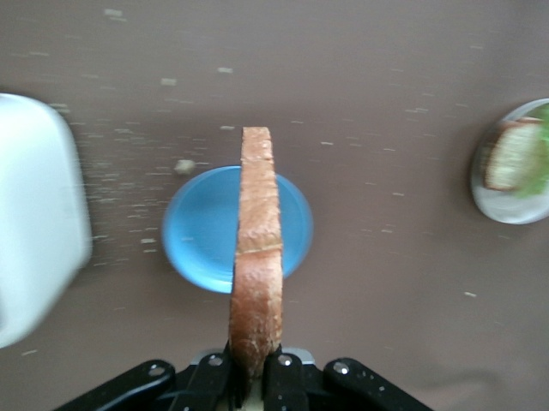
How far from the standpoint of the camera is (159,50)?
0.379 m

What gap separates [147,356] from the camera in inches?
21.54

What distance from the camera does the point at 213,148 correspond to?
1.424 ft

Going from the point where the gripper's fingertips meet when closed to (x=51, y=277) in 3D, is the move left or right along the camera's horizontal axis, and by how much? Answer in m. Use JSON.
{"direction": "left", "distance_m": 0.229}

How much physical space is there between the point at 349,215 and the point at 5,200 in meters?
0.414

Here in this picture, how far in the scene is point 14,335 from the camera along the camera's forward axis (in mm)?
311

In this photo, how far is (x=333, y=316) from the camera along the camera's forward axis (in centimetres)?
58.8

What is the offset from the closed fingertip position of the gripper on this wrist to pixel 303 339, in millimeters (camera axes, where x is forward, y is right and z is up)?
(432, 57, -172)

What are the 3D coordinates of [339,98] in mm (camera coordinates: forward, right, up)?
(439, 82, 146)

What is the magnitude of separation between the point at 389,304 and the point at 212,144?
42.3cm

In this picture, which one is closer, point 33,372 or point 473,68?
point 473,68

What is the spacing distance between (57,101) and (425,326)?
2.294ft

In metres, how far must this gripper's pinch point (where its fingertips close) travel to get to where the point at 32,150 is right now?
0.300

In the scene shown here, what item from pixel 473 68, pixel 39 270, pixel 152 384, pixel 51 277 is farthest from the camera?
pixel 473 68

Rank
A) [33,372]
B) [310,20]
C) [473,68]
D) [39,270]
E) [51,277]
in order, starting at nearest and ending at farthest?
[39,270] → [51,277] → [310,20] → [473,68] → [33,372]

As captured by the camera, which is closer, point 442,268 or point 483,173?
point 483,173

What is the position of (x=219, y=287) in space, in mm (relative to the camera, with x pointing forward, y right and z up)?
(492, -86, -116)

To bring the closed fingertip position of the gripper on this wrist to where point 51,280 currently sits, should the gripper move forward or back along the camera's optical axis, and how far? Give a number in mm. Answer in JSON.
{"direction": "forward", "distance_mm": 186}

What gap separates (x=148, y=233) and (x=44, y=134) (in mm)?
175

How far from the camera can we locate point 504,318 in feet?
2.220

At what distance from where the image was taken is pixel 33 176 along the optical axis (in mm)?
318

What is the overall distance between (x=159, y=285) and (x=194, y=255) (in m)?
0.076

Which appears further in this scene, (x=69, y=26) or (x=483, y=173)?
(x=483, y=173)

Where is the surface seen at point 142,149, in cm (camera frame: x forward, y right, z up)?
(41.8, -17.0, 7.6)

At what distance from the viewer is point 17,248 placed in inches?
11.50

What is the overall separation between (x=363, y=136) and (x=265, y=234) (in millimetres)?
377

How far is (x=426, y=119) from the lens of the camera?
47.3 centimetres
